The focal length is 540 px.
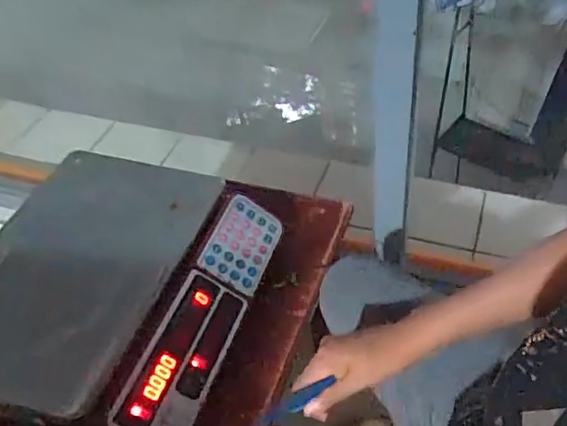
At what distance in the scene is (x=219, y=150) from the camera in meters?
1.473

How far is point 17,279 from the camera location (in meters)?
0.685

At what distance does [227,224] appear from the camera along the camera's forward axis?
28.87 inches

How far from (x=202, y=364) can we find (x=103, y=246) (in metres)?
0.202

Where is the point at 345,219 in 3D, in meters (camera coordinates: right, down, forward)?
(0.098, 0.010, 0.838)

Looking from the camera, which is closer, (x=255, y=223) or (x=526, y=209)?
(x=255, y=223)

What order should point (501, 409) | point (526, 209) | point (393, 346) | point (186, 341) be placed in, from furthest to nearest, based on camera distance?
point (526, 209)
point (186, 341)
point (393, 346)
point (501, 409)

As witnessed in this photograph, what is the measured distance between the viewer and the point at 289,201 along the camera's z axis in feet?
2.786

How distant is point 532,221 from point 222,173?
81.4 centimetres

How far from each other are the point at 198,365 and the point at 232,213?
0.210 m

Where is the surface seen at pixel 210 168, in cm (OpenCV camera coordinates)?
(-18.5, -11.5, 151.4)

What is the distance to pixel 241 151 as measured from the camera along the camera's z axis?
143.4cm

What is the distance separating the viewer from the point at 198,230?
738 mm

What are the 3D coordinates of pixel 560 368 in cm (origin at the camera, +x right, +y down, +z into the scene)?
(14.2, 8.0, 25.3)

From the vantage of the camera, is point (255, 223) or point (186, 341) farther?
point (255, 223)

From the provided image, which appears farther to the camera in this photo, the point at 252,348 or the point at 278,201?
the point at 278,201

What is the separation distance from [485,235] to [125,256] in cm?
87.0

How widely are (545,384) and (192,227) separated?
54.8cm

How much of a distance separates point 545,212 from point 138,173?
957mm

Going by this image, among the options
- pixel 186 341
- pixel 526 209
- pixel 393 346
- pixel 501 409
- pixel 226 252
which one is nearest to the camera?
pixel 501 409

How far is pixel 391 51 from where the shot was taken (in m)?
1.186

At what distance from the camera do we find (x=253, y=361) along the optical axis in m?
0.661

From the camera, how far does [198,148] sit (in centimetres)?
148.6
